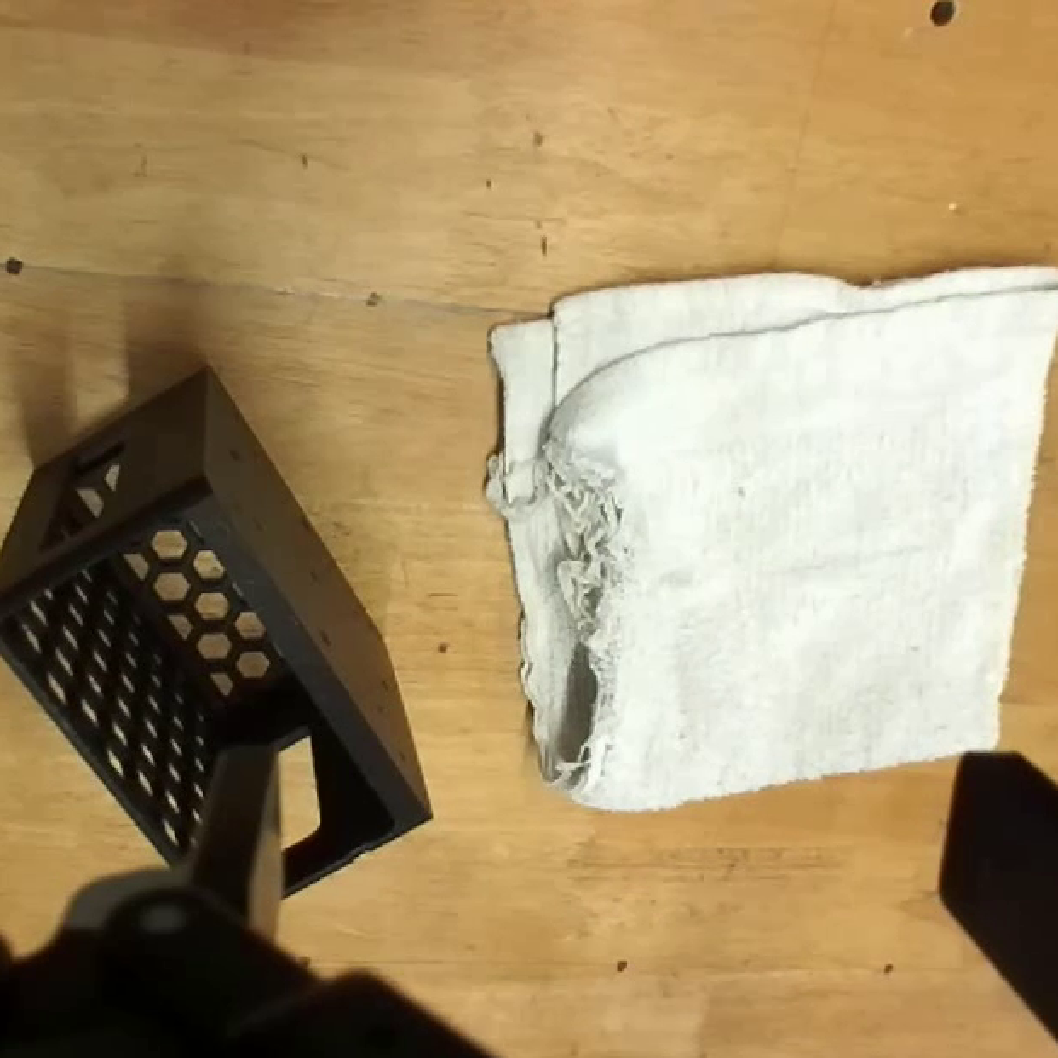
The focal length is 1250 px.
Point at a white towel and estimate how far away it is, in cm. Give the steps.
Pixel: (765, 457)
Opposite edges: (511, 547), (1022, 533)
Size in pixels = √((1022 − 511)² + (547 − 533)²) = 511 px
Real size ≈ 21.6 cm
Depth = focal length × real size / size in pixels = 1250 × 21.6 / 511 = 52.8 cm
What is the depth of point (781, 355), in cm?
47.5
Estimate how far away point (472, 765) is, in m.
0.548
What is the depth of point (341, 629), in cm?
42.0
